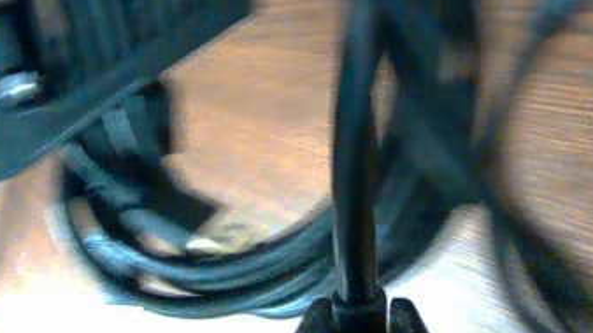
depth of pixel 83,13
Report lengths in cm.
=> 14.3 centimeters
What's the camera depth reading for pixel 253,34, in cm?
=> 38.4 centimeters
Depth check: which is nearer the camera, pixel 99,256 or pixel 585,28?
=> Pixel 99,256
